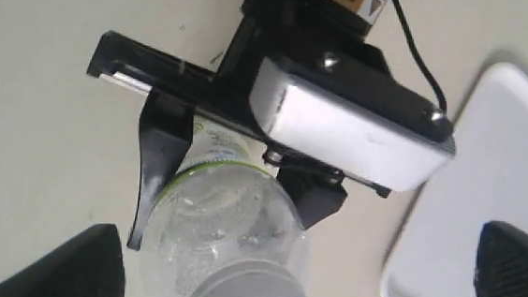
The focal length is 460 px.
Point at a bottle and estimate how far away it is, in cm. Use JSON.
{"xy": [224, 253], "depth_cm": 15.8}
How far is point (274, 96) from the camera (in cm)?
14.4
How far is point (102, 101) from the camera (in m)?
0.319
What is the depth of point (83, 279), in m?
0.099
